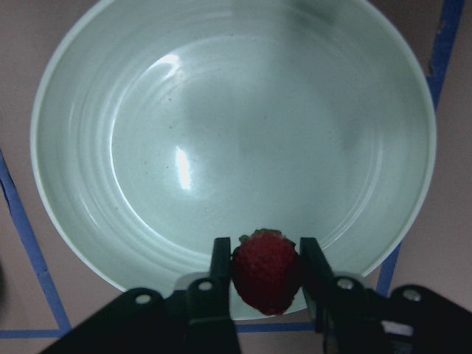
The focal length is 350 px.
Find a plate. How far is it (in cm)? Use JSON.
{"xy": [195, 122], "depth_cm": 17.6}
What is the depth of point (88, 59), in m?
0.151
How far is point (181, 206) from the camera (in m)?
0.200
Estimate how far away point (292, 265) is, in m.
0.143
